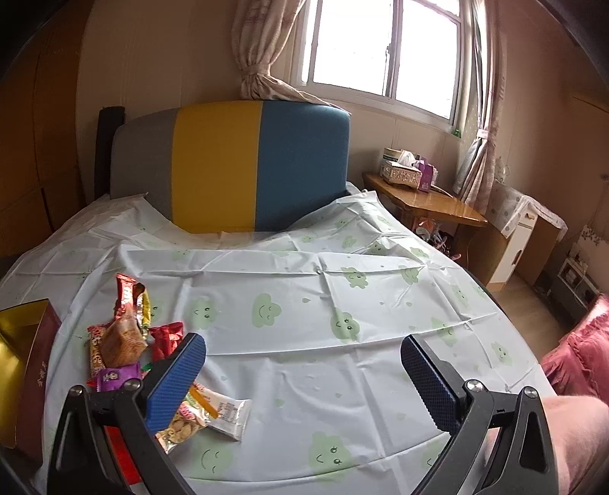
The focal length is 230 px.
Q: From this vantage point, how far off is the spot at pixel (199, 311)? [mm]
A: 332mm.
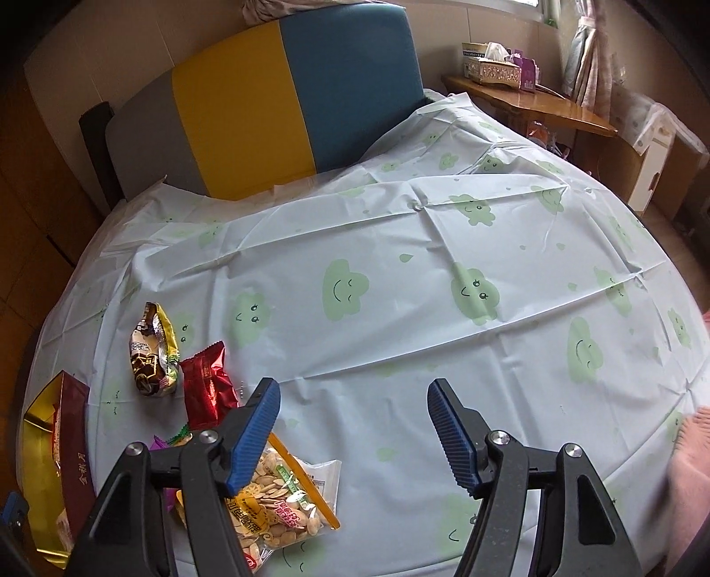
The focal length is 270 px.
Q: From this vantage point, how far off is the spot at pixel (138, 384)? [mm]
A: 195mm.
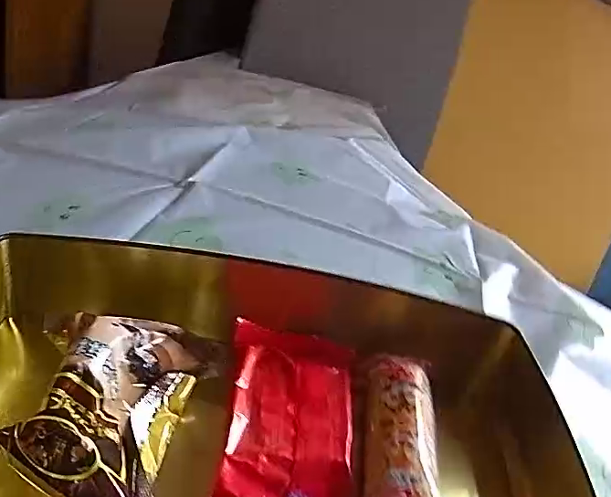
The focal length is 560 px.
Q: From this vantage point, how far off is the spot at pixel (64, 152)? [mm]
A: 465mm.
